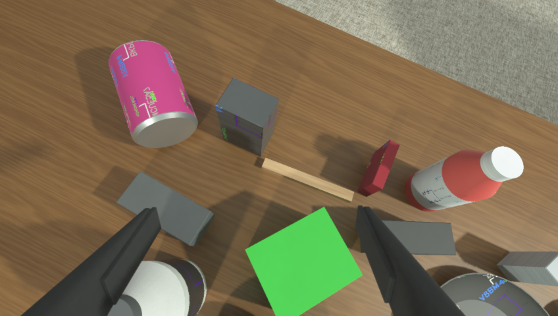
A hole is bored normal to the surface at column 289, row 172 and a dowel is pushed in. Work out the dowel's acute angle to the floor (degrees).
89
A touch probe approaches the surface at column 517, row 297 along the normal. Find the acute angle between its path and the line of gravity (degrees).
33
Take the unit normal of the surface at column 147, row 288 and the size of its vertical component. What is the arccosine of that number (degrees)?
55
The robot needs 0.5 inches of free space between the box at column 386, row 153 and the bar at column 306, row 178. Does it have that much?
Nope.
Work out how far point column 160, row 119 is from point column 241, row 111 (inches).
3.4
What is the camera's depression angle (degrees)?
70
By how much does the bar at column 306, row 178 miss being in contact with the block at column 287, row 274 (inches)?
1.4
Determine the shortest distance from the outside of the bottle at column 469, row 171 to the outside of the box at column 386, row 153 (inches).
1.6
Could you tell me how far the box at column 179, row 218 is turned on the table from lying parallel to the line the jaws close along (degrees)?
29
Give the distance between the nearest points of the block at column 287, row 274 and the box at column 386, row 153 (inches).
2.8
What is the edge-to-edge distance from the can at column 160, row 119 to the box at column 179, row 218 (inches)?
1.3
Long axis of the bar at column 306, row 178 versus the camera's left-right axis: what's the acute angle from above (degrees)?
20
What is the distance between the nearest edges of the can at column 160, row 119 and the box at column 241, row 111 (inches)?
1.2
